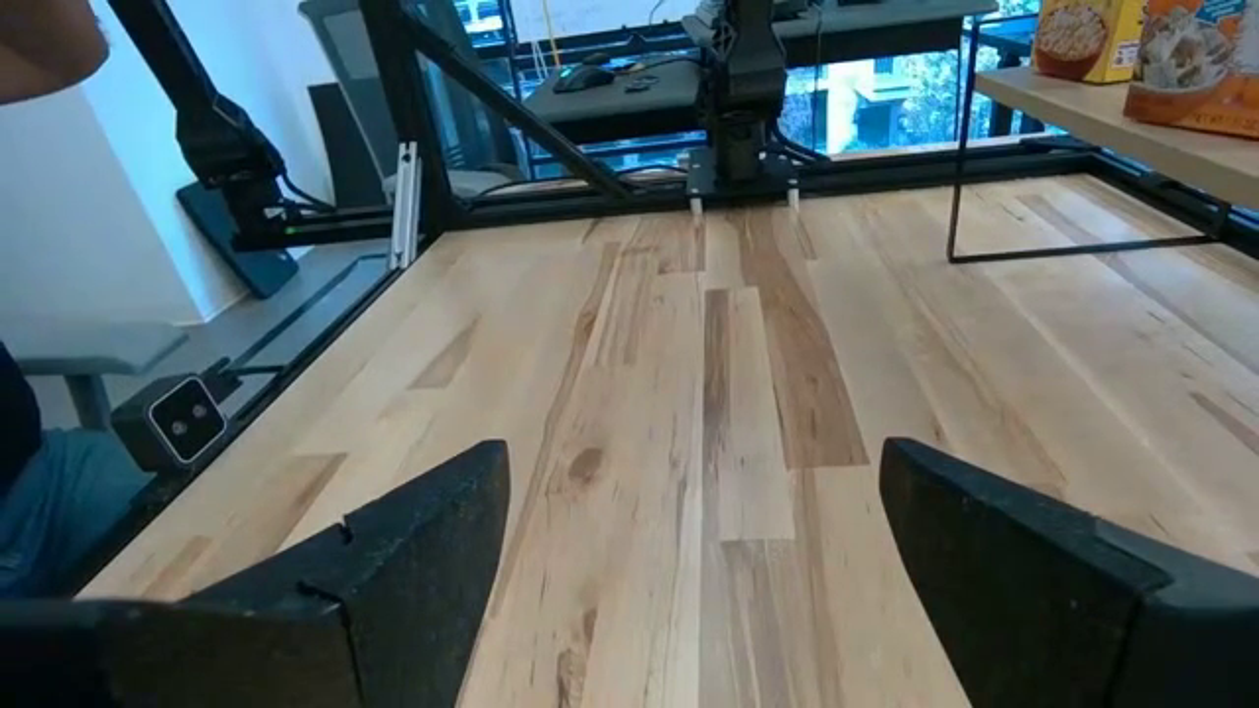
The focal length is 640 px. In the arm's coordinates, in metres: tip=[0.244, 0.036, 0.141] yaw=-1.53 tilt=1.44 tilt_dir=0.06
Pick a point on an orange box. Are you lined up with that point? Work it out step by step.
Orange box: at (1195, 77)
Spot straight below the gripper: below the image
Error right in the image ≈ 0.227 m
Error up in the image ≈ 0.207 m
Image right, in the arm's axes = (cos(yaw), sin(yaw)) = (cos(-1.53), sin(-1.53)) = (0.041, -0.999)
Image up, in the arm's axes = (-sin(yaw), cos(yaw)) = (0.999, 0.041)
Move = error right × image right + error up × image up = 0.227 × (0.041, -0.999) + 0.207 × (0.999, 0.041) = (0.216, -0.218) m
Goal = tip + move = (0.244, 0.036) + (0.216, -0.218) = (0.460, -0.182) m
Length of the move = √(0.216² + (-0.218)²) = 0.307 m
Lined up (within 0.02 m)? 0.307 ≥ 0.02, so no
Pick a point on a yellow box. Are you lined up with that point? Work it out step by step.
Yellow box: at (1086, 42)
Spot straight below the gripper: below the image
Error right in the image ≈ 0.255 m
Error up in the image ≈ 0.330 m
Image right, in the arm's axes = (cos(yaw), sin(yaw)) = (cos(-1.53), sin(-1.53)) = (0.041, -0.999)
Image up, in the arm's axes = (-sin(yaw), cos(yaw)) = (0.999, 0.041)
Move = error right × image right + error up × image up = 0.255 × (0.041, -0.999) + 0.330 × (0.999, 0.041) = (0.340, -0.241) m
Goal = tip + move = (0.244, 0.036) + (0.340, -0.241) = (0.584, -0.205) m
Length of the move = √(0.340² + (-0.241)²) = 0.417 m
Lined up (within 0.02 m)? 0.417 ≥ 0.02, so no
